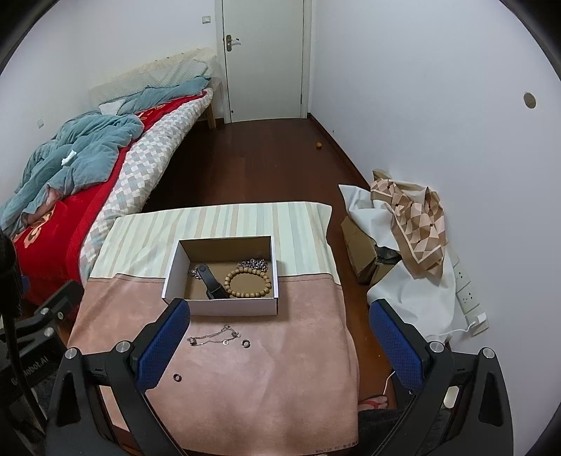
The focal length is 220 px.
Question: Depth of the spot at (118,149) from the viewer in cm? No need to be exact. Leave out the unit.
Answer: 66

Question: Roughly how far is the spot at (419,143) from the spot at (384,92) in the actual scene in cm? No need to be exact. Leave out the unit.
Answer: 37

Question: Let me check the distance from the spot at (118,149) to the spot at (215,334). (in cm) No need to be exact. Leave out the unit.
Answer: 85

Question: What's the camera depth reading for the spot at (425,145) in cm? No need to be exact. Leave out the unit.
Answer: 66

